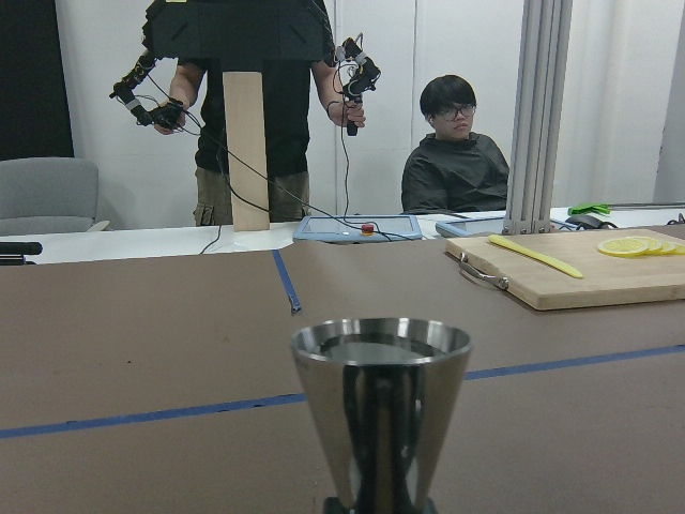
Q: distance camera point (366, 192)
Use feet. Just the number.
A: 8.9
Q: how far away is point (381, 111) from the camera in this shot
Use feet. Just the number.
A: 8.6
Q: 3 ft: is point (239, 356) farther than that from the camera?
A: no
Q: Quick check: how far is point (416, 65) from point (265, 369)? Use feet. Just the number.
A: 8.3
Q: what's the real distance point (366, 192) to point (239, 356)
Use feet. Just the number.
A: 7.8
